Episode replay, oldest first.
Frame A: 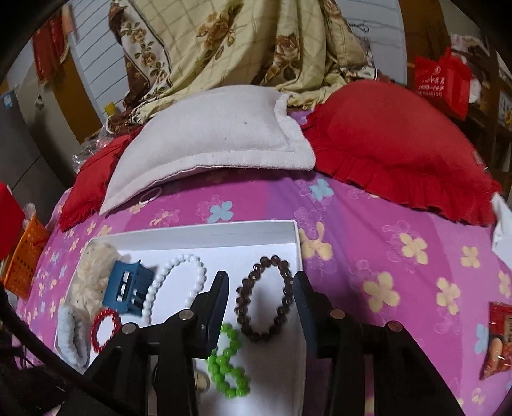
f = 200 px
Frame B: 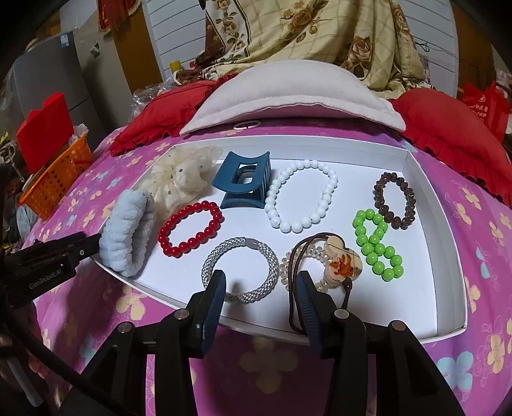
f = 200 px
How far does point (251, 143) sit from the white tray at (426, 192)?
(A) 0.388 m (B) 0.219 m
(B) 0.219 m
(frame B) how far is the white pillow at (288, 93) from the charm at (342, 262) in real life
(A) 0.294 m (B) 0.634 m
(A) 0.294 m
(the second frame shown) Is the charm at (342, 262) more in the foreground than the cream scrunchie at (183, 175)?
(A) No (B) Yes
(B) Yes
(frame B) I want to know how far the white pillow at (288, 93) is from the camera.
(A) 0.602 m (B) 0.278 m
(B) 0.278 m
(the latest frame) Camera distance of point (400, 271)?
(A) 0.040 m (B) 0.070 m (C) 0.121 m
(C) 0.121 m
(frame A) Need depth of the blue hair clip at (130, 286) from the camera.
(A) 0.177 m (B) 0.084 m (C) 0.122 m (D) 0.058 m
(A) 0.177 m
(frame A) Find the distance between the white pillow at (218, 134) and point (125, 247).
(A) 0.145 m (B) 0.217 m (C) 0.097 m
(B) 0.217 m
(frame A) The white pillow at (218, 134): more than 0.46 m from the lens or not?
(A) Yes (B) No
(B) No
